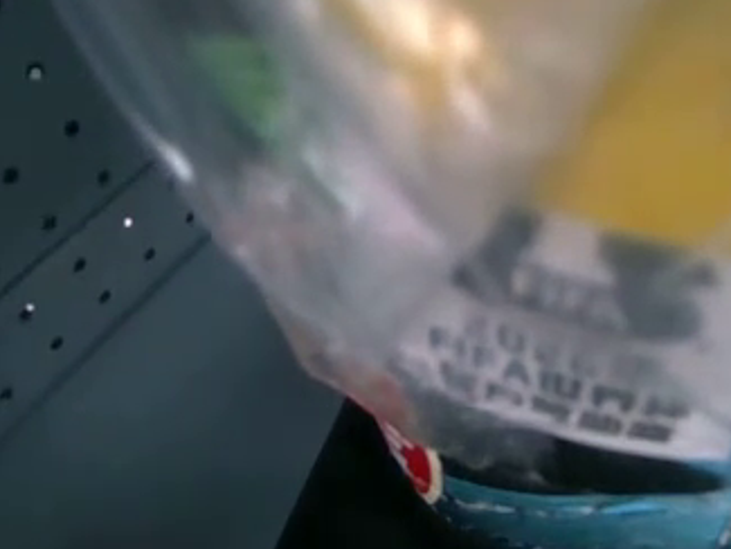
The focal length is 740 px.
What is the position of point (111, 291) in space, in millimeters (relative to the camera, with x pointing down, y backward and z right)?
(7, -324, -101)

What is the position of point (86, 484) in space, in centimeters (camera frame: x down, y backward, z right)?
(8.5, -32.1, -11.0)

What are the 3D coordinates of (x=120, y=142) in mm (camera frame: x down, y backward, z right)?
(-48, -292, -88)

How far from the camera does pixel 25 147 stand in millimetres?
261

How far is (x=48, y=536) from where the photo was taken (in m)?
0.315

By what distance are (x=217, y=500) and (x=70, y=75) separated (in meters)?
0.163

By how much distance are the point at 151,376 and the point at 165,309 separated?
0.030 m

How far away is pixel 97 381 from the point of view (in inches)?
13.12

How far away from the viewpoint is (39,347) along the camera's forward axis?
307mm

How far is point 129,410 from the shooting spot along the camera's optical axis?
334mm

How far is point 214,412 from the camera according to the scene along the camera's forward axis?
328mm

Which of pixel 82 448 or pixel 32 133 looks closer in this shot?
pixel 32 133

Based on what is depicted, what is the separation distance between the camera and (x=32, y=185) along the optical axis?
10.62 inches

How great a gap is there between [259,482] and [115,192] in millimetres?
125

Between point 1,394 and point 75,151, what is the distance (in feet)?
0.327

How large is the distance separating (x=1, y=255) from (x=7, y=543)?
119 millimetres

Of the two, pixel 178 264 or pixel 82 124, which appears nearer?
pixel 82 124

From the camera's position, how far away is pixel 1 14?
0.233m

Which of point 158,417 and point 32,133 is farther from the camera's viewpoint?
point 158,417

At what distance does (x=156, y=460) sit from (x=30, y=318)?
75mm

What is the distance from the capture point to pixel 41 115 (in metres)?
0.260
